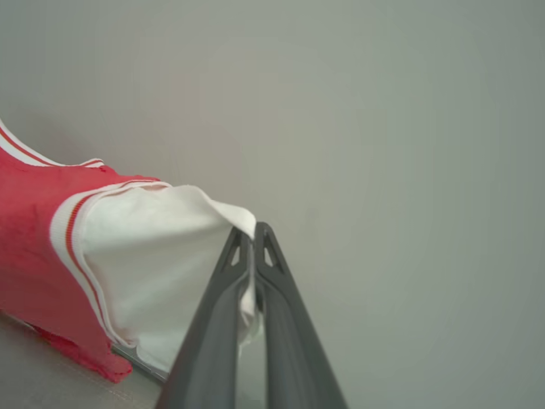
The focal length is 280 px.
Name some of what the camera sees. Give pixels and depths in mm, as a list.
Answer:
- plain pale wall [418, 142]: 311 mm

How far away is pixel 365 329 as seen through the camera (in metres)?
0.373

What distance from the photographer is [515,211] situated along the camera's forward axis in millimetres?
311

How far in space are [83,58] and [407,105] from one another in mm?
372

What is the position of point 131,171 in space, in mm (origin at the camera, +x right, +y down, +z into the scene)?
(-179, -42, 336)

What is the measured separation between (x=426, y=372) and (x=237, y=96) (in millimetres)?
430

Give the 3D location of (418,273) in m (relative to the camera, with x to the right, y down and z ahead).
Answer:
(0.160, 0.077, 0.326)

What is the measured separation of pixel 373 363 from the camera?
1.307ft

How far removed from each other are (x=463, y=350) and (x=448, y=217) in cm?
17.6

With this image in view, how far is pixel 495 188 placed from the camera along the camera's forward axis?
1.016 feet

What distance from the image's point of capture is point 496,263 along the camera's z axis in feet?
1.039

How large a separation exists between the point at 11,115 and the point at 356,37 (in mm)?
453

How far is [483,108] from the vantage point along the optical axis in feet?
0.970

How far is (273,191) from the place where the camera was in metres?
0.314

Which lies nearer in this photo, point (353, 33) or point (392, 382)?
point (353, 33)

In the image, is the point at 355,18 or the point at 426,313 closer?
the point at 355,18

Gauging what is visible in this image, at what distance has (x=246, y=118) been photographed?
1.047ft

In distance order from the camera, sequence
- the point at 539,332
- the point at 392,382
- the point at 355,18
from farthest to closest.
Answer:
the point at 392,382
the point at 539,332
the point at 355,18
